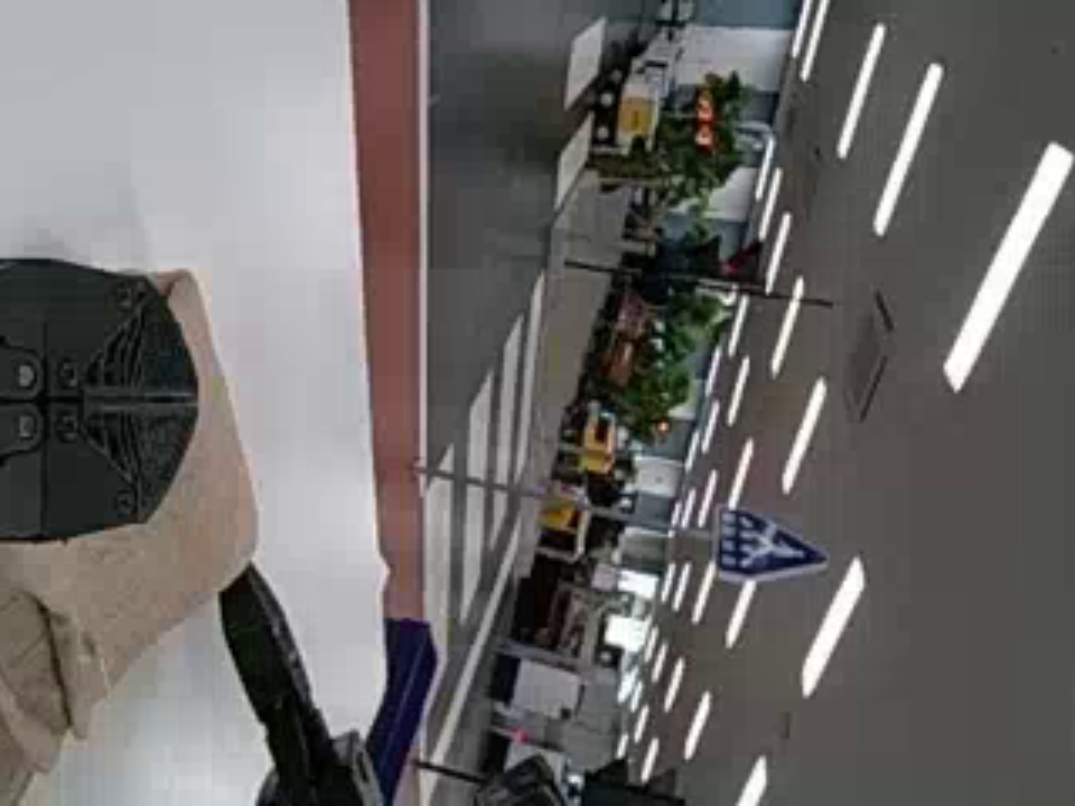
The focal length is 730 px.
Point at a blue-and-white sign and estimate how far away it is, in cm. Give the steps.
Position in the image: (764, 555)
Edge pixels: (717, 544), (811, 544)
Apparent span = 811 - 717 = 94 px
Actual span ≈ 44.4 cm
Distance = focal length · actual span / apparent span = 730 · 44.4 / 94 = 344.8 cm
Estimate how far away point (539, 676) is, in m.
8.299
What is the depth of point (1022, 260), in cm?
339.6
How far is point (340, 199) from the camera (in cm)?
56.8
